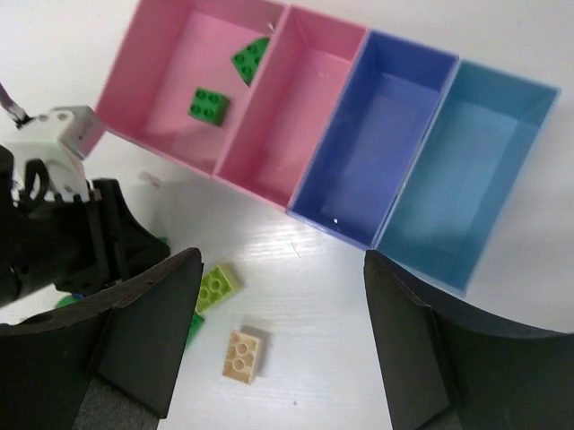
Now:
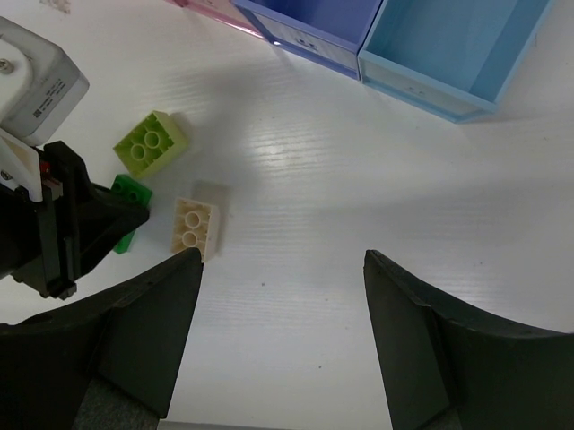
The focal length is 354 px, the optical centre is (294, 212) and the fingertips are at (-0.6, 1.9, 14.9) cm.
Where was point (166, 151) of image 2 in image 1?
[225, 294]
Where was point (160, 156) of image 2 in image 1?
[220, 298]
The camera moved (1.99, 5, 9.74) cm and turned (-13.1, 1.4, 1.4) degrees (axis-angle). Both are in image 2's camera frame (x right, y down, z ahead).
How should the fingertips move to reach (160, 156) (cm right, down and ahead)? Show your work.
Match in image 1: (220, 298)
Lens distortion: small
Without the rotation = (220, 298) rotated by (13.1, -1.4, -1.4) degrees = (214, 217)
Shift in y = 217 - 156 = 61 px
Pixels from centre = 217 - 212 = 5 px
Depth = (focal length * move down - pixels from centre * move ahead) / shift = (354 * 5 - 5 * 9.74) / 61 = (1770 - 48.7) / 61 = 1721.3 / 61 = 28.2 cm
Right of the camera = (x - centre x) * depth / focal length = (160 - 294) * 28.2 / 354 = -10.7 cm
Down from the camera = (y - centre y) * depth / focal length = (156 - 212) * 28.2 / 354 = -4.5 cm
Offset = (right, down, depth) - fingertips = (-10.7, -4.5, 28.2) - (-0.6, 1.9, 14.9) = (-10.1, -6.4, 13.3) cm
Between the fingers? no
